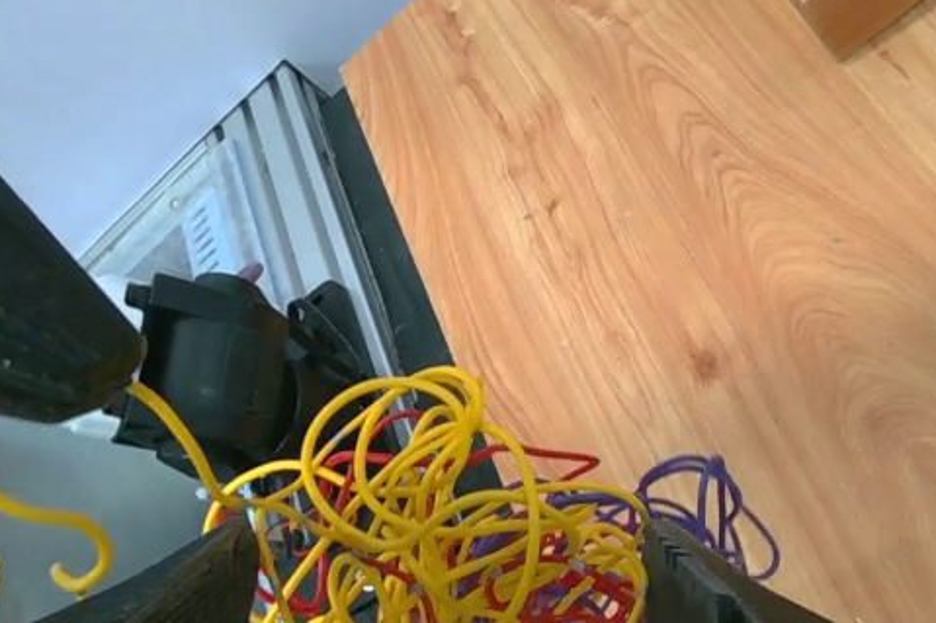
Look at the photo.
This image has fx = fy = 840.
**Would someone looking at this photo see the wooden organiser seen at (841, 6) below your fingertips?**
no

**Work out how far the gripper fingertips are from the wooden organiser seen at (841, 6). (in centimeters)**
32.3 centimetres

